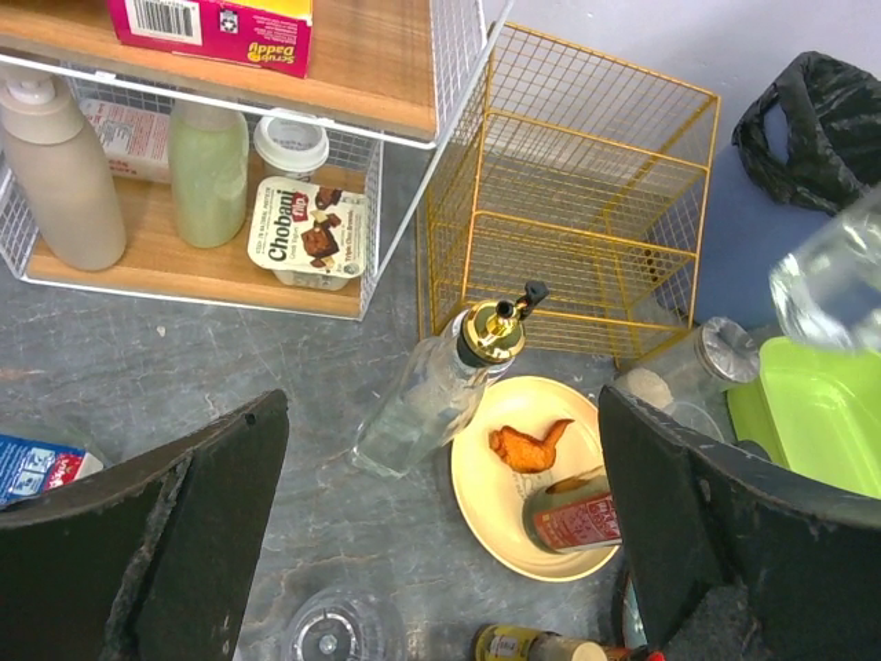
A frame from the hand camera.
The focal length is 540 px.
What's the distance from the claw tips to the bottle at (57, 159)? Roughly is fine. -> 38 centimetres.
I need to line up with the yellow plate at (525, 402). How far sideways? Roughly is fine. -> Right by 8 centimetres.
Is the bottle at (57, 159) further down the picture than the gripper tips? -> No.
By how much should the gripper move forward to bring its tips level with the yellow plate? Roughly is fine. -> 23 centimetres.
